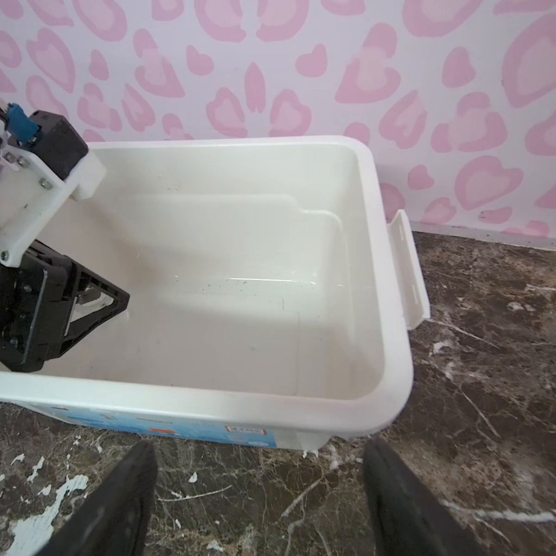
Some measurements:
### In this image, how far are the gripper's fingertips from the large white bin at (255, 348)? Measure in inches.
10.1

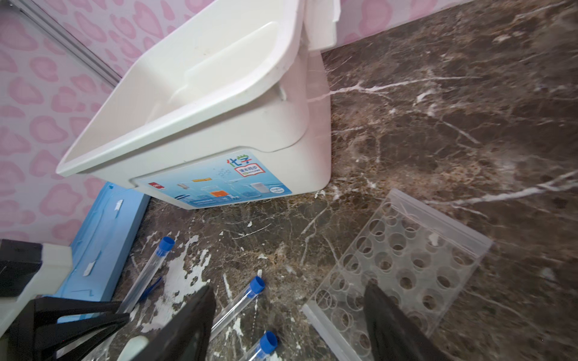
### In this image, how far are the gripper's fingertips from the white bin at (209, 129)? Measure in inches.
5.0

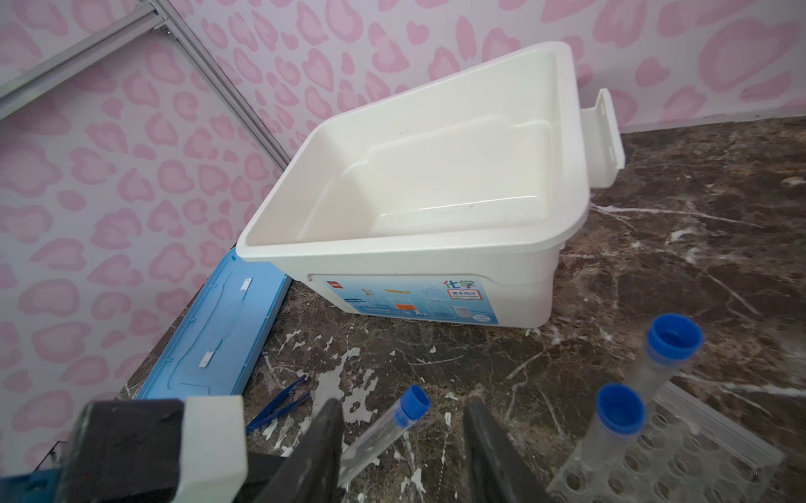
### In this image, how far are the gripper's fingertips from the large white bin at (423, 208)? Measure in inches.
15.3

